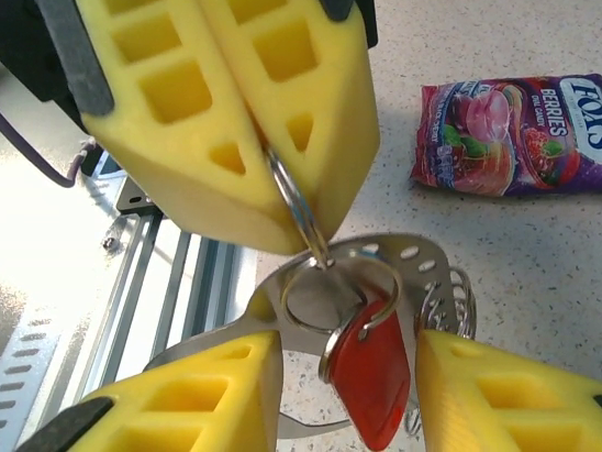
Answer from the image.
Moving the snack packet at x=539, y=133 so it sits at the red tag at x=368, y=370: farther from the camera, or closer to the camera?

closer

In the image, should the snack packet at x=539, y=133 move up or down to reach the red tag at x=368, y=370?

down

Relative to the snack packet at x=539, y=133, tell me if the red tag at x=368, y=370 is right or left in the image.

left

